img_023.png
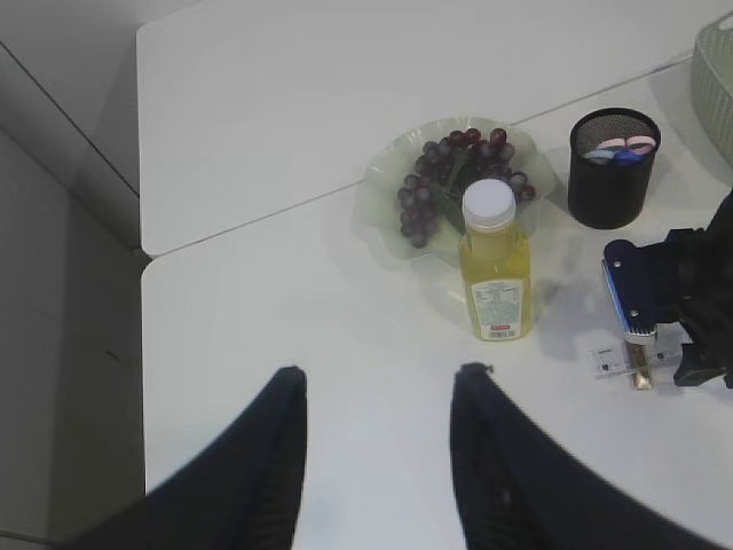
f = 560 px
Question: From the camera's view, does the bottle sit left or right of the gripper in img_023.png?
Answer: right

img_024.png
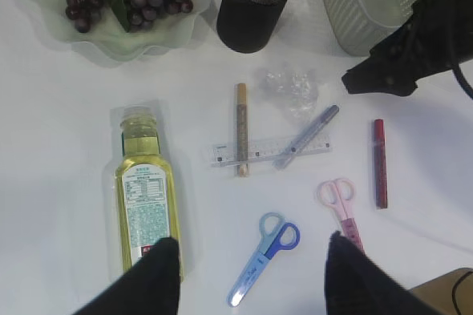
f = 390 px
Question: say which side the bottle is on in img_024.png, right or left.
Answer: left

